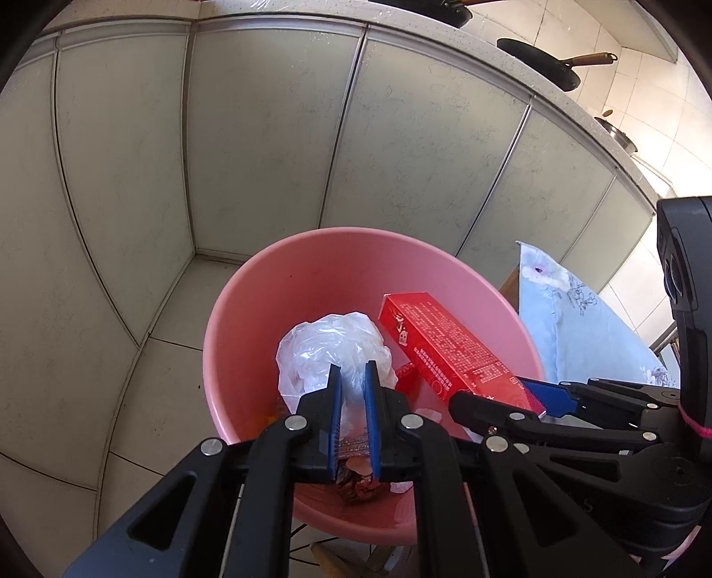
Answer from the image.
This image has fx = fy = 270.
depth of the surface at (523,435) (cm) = 8
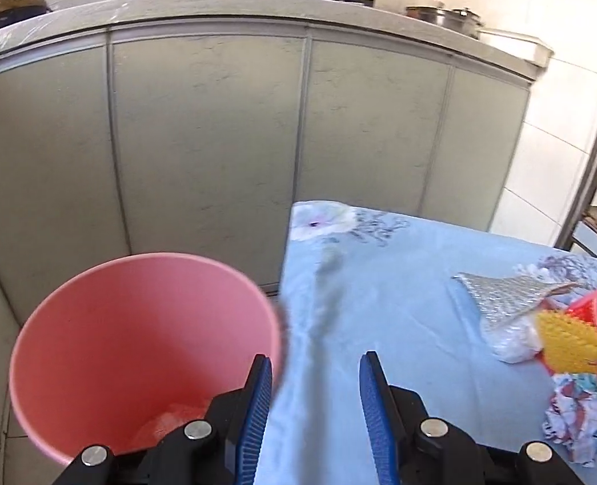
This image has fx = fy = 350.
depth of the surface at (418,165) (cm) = 91
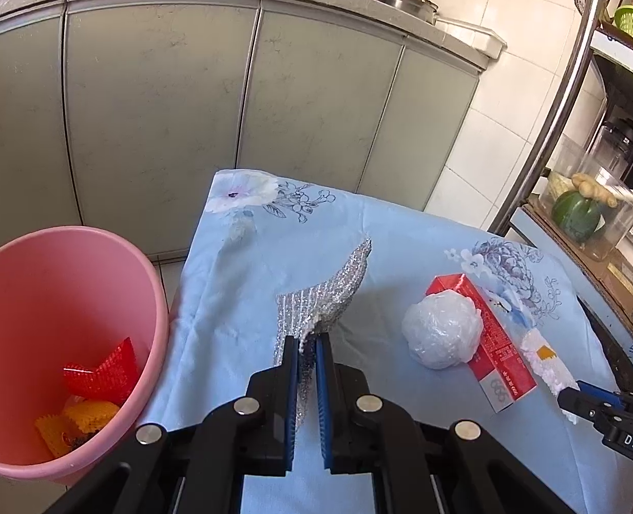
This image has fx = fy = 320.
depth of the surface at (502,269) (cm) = 37
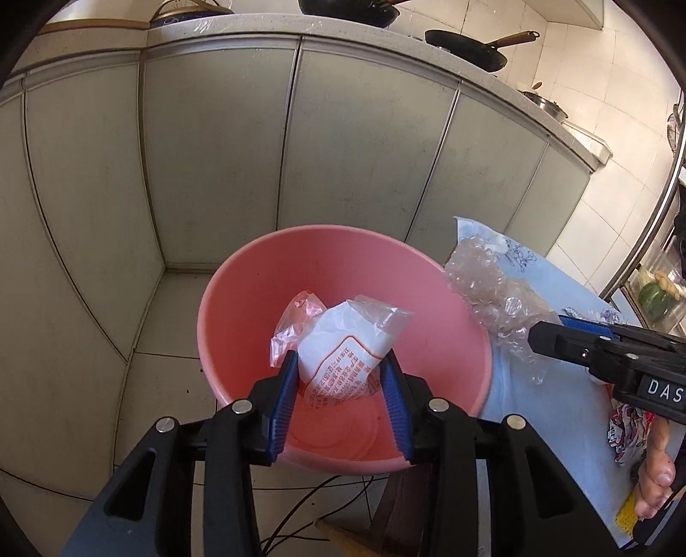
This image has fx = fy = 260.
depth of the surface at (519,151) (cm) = 59
